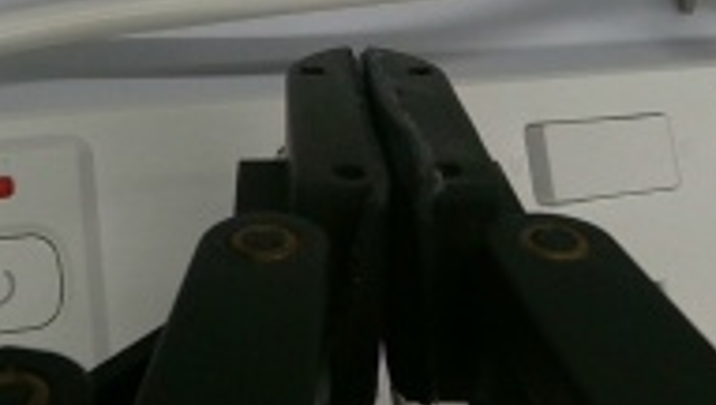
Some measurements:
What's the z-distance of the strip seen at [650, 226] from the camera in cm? 14.8
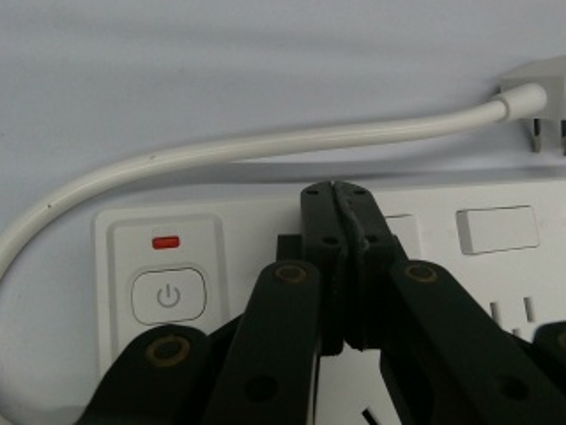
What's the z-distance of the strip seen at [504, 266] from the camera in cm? 11.8
